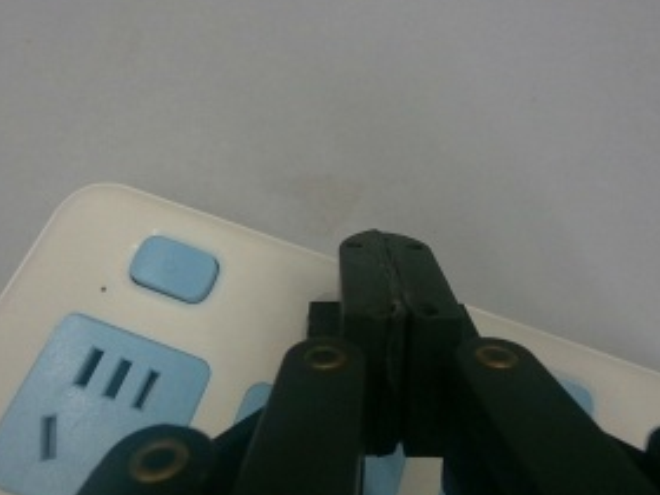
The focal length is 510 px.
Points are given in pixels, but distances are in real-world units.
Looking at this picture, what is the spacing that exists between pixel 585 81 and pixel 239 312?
14.4 centimetres

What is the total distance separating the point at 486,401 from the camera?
6.0 cm

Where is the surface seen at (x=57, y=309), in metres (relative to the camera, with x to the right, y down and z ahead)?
(-0.056, 0.013, 0.106)

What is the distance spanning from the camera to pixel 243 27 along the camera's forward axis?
0.175 m

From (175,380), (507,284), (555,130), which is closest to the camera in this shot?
(175,380)

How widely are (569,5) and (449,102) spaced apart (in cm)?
6.8

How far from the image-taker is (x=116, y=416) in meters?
0.099

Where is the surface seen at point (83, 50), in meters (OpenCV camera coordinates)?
(-0.081, -0.065, 0.168)

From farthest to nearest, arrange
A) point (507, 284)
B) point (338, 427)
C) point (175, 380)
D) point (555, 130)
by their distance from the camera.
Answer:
point (555, 130) → point (507, 284) → point (175, 380) → point (338, 427)

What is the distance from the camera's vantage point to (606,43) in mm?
182

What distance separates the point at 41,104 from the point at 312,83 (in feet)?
0.279

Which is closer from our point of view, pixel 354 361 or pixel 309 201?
pixel 354 361

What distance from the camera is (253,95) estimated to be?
0.164 metres

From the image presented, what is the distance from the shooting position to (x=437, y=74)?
0.172 m

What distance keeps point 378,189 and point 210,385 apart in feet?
0.257

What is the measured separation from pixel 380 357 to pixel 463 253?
8.1cm

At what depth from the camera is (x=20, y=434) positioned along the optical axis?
97 millimetres

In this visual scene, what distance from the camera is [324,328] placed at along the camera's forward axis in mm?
84

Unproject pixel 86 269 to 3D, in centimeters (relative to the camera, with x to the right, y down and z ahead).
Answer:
(-5.2, 0.5, 11.0)

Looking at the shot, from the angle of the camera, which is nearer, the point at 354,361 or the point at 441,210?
the point at 354,361

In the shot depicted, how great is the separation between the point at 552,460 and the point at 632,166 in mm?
142

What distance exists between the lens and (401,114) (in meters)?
0.165
